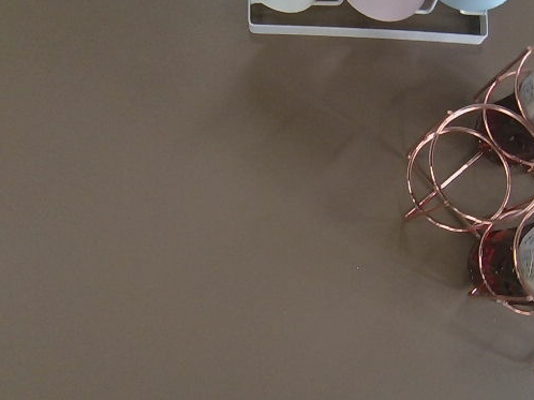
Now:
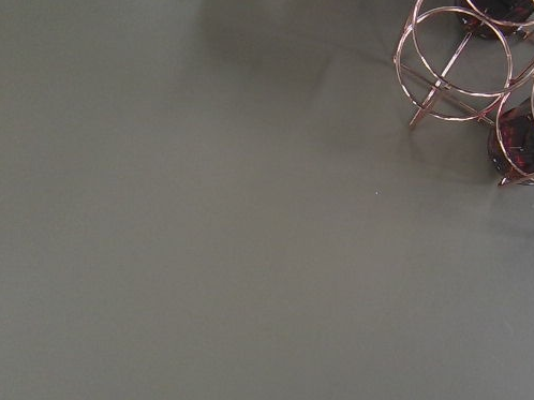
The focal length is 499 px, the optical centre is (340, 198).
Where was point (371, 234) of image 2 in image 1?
[342, 304]
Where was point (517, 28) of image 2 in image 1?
[523, 163]
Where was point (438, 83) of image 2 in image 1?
[441, 186]
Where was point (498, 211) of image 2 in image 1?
[461, 317]
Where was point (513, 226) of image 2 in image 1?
[470, 335]
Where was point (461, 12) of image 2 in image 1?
[478, 136]
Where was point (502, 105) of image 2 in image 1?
[490, 227]
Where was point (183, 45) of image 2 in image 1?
[229, 86]
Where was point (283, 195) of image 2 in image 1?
[275, 245]
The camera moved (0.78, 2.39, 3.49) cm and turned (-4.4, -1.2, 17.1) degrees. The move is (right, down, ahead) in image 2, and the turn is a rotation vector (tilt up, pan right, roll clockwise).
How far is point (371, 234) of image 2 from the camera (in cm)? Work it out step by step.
Match in image 1: (342, 304)
Lens distortion: small
With the camera's turn undone = (342, 304) rotated by (4.4, 1.2, -17.1) degrees = (377, 258)
Parallax in y = 258 - 234 = 24 px
Pixels from centre = 258 - 198 = 60 px
Depth = (focal length · move down - pixels from centre · move ahead) / parallax = (499 · 2.39 - 60 · 3.49) / 24 = (1192.61 - 209.4) / 24 = 983.21 / 24 = 41.0 cm
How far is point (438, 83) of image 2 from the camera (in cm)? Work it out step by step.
Match in image 1: (441, 186)
Lens distortion: small
With the camera's turn undone = (441, 186) rotated by (4.4, 1.2, -17.1) degrees = (439, 117)
Parallax in y = 117 - 83 = 34 px
Pixels from centre = 117 - 198 = -81 px
Depth = (focal length · move down - pixels from centre · move ahead) / parallax = (499 · 2.39 - (-81) · 3.49) / 34 = (1192.61 - (-282.69)) / 34 = 1475.3 / 34 = 43.4 cm
